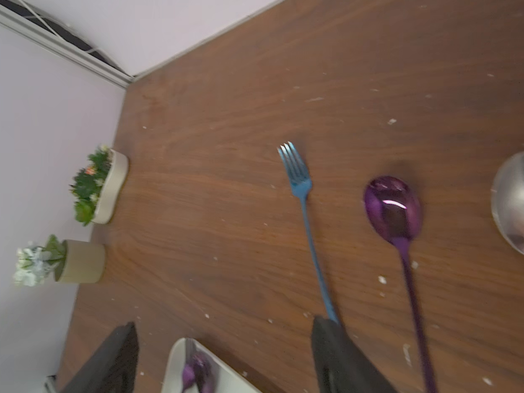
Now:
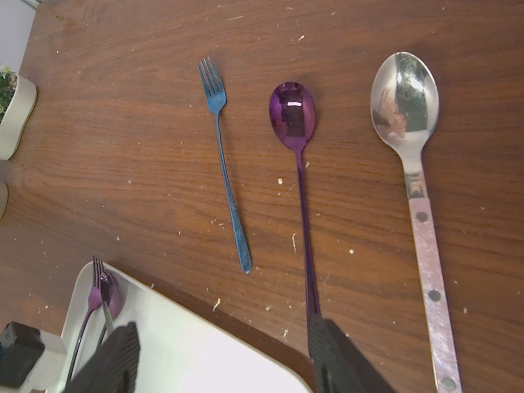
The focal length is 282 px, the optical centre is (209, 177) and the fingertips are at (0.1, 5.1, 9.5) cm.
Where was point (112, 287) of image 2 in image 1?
[206, 372]
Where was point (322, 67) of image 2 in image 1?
[422, 155]
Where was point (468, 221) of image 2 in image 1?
out of view
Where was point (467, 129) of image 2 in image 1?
out of view
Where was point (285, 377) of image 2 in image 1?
out of view
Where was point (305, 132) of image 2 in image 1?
[410, 233]
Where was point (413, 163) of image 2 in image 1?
out of view
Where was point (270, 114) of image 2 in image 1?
[365, 207]
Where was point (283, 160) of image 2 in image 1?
[383, 256]
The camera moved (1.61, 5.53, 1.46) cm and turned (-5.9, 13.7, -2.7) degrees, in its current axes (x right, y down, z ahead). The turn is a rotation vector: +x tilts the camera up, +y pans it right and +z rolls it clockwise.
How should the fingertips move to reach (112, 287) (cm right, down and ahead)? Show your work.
In image 1: (206, 372)
Lens distortion: small, but non-square pixels can throw off triangulation
Depth ≈ 31.4 cm
Right of the camera ≈ -10.8 cm
Down from the camera ≈ 11.5 cm
Offset = (right, down, depth) − fingertips = (-10.8, 11.5, 31.4) − (0.1, 5.1, 9.5) = (-10.9, 6.4, 21.9) cm
If I closed now, would that point be between the fingertips? no
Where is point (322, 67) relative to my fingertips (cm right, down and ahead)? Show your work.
In image 1: (422, 155)
Lens distortion: small, but non-square pixels can throw off triangulation
Depth ≈ 25.2 cm
Right of the camera ≈ 10.2 cm
Down from the camera ≈ -9.2 cm
Offset = (right, down, depth) − fingertips = (10.2, -9.2, 25.2) − (0.1, 5.1, 9.5) = (10.1, -14.3, 15.7) cm
If I closed now, would that point be between the fingertips? no
